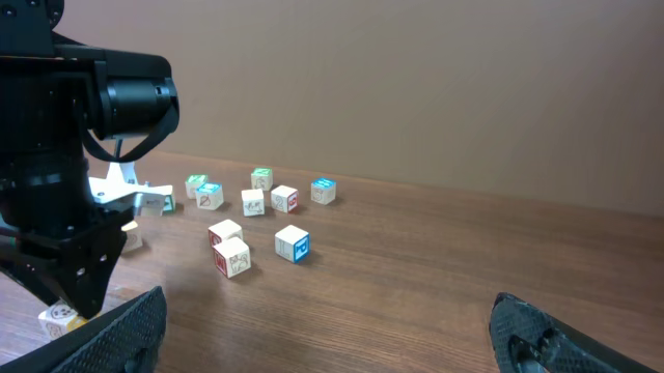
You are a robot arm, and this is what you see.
Operator: Suppose the robot wants the pale cube at <231, 250> dead centre in its view. Should it rotate the camera left or right?
Robot: left
Operator: Moving the pale cube at <231, 250> which way, right or left, would make it more off-centre in the picture?
Robot: left
